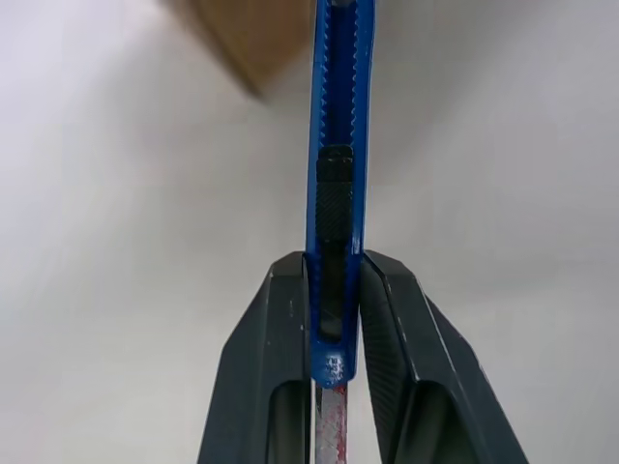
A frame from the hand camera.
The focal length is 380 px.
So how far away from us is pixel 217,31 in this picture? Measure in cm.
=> Approx. 13.0 cm.
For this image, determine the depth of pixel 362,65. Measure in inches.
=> Approx. 3.6 in.
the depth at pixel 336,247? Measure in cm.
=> Approx. 8.9 cm.
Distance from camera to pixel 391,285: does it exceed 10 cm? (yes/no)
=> No.
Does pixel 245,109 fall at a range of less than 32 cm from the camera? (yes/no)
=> Yes.
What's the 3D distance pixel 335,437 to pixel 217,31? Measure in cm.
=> Approx. 13.2 cm.
